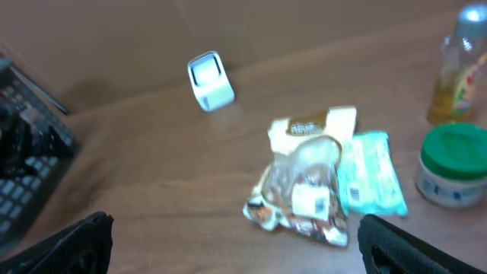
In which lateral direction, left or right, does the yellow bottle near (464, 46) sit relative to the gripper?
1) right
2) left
1)
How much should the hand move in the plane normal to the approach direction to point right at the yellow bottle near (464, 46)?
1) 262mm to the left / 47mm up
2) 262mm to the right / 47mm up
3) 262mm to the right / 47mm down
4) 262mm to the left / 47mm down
2)
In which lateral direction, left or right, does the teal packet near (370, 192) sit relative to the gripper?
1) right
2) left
1)
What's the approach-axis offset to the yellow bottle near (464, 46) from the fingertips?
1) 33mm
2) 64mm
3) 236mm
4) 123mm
3)
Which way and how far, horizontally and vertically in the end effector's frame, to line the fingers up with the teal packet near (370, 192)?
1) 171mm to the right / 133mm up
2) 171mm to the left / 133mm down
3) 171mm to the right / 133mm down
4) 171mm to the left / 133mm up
3)
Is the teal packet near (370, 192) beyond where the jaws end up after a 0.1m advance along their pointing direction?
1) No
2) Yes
2)
